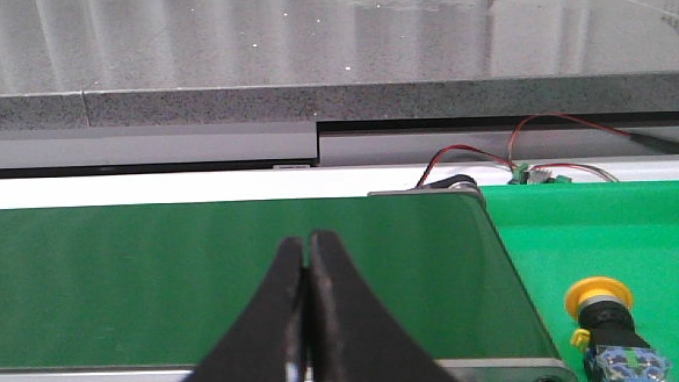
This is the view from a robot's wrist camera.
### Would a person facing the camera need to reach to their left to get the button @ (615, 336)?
Yes.

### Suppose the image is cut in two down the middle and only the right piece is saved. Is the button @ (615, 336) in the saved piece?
Yes.

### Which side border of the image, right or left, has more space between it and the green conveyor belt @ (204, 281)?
Right.

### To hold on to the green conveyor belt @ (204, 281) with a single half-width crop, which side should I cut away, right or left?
Right.

